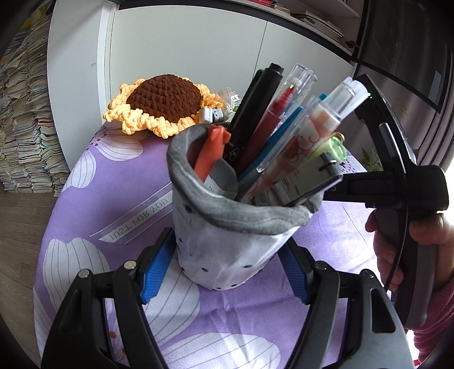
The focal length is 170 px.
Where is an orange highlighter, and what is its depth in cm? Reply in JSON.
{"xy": [212, 151], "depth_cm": 8.0}
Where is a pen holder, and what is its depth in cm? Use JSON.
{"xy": [227, 240], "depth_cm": 6.2}
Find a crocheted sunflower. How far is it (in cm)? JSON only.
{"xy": [164, 104], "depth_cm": 21.8}
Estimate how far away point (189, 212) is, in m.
0.062
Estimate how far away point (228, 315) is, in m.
0.102
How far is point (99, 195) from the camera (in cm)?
15.2
